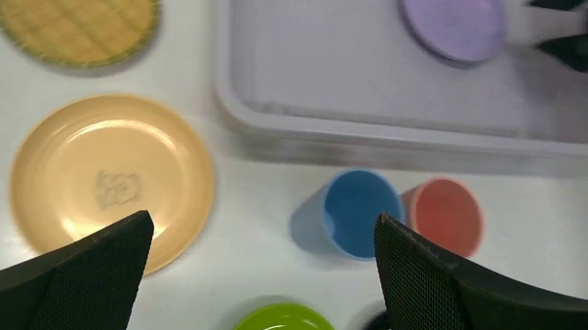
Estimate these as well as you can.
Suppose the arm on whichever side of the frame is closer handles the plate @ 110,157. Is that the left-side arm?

Yes.

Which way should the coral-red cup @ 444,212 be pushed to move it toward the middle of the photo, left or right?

Left.

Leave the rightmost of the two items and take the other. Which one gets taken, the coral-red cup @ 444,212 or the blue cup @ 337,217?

The blue cup.

